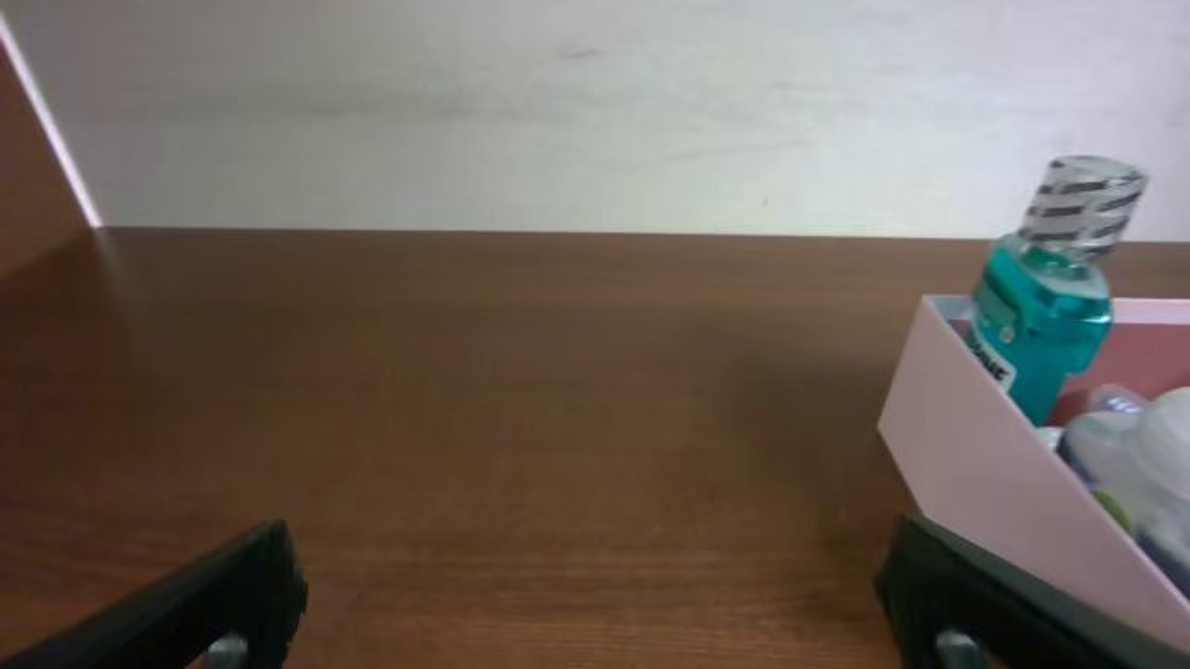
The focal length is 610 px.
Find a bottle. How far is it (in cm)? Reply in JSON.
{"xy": [1044, 296], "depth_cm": 24.1}
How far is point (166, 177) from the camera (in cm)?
59.8
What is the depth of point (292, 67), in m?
0.54
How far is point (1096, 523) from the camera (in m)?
0.20
